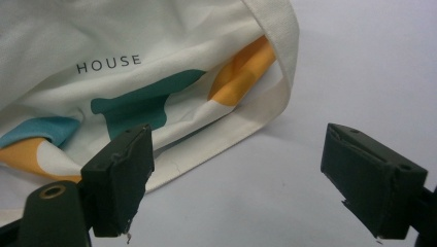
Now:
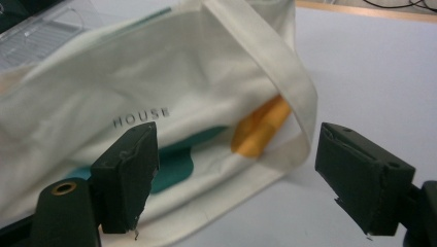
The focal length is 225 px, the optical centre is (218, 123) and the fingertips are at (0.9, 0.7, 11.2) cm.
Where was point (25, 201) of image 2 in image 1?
out of view
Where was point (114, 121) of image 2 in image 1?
[78, 67]
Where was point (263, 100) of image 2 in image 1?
[243, 42]
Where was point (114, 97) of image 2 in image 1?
[77, 35]
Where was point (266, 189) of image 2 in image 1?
[243, 141]
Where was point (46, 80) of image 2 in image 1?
out of view
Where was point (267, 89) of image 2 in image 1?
[248, 30]
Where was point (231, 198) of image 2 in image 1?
[205, 149]
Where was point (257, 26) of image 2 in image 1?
out of view
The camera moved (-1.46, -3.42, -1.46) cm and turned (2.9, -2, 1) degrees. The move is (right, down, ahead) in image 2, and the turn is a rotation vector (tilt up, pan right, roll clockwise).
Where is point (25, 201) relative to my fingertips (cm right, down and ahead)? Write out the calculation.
Match in image 1: out of view, so can't triangulate
Estimated depth: about 18.0 cm
Right of the camera: about -15.6 cm
Down from the camera: about 6.3 cm
From the fingertips = (right, down, depth) - fingertips = (-15.6, 6.3, 18.0) - (0.9, 0.7, 11.2) = (-16.5, 5.6, 6.8) cm
Is that point where the fingertips would close? no
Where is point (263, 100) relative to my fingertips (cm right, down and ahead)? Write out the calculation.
Match in image 1: (243, 42)
Lens distortion: small
Corrected for the turn = (243, 42) rotated by (-2.9, 2, -1) degrees = (249, 54)
Parallax in y = 54 - 100 = -46 px
Pixels from centre = 54 - 123 = -69 px
Depth = (focal length * move down - pixels from centre * move ahead) / parallax = (225 * (-3.42) - (-69) * (-1.46)) / (-46) = (-769.5 - 100.74) / (-46) = -870.24 / (-46) = 18.9 cm
Right of the camera = (x - centre x) * depth / focal length = (263 - 218) * 18.9 / 225 = 3.8 cm
Down from the camera = (y - centre y) * depth / focal length = (100 - 123) * 18.9 / 225 = -1.9 cm
From the fingertips = (right, down, depth) - fingertips = (3.8, -1.9, 18.9) - (0.9, 0.7, 11.2) = (2.9, -2.6, 7.7) cm
Is that point where the fingertips would close? no
